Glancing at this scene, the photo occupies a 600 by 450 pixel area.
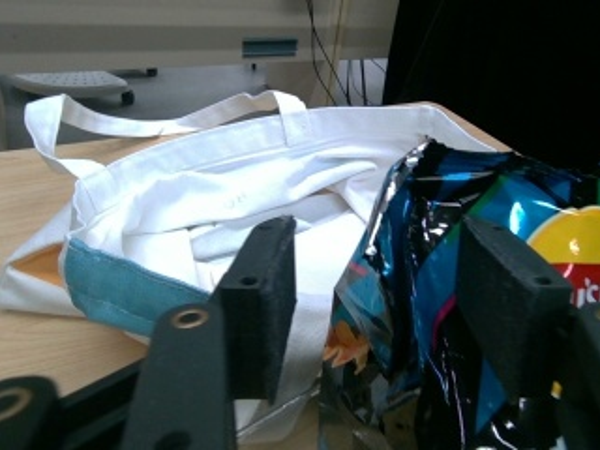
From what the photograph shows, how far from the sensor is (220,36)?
137.1cm

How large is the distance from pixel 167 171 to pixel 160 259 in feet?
0.240

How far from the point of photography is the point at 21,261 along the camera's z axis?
0.272 meters

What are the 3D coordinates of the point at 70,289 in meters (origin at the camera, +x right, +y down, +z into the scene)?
(-0.102, 0.029, 0.190)

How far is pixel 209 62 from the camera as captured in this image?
140.8cm

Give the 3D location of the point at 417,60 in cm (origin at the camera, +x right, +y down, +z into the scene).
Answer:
(41.9, -58.7, 141.5)

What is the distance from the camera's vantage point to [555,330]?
6.8cm

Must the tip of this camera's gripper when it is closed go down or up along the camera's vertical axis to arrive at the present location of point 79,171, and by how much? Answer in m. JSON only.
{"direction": "up", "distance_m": 0.041}

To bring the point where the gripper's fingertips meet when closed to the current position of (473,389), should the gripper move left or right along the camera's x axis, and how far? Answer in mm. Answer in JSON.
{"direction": "right", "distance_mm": 19}

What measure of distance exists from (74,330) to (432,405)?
25.7 cm

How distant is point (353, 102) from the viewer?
1844 millimetres

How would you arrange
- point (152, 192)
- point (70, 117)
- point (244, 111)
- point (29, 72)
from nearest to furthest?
point (152, 192)
point (70, 117)
point (244, 111)
point (29, 72)

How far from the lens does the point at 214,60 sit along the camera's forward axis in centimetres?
141.2

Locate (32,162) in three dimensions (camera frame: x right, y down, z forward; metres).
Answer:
(-0.260, -0.061, 0.416)

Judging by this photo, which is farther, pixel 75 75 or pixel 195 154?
pixel 75 75

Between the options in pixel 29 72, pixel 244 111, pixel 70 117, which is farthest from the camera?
pixel 29 72

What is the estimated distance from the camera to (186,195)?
0.336 m

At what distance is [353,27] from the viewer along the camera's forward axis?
1.544m

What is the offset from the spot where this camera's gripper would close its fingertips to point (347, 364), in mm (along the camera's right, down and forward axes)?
(-5, 37, 13)

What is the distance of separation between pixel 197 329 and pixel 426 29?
5.124 feet

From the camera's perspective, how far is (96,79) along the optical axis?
1.660 m

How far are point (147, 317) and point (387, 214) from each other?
0.122 m

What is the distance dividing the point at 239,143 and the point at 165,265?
12.2 centimetres

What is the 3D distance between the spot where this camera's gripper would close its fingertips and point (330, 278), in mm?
208

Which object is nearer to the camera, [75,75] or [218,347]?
[218,347]

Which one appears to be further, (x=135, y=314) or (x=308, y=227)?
(x=308, y=227)

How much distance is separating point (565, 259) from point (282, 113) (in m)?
0.294
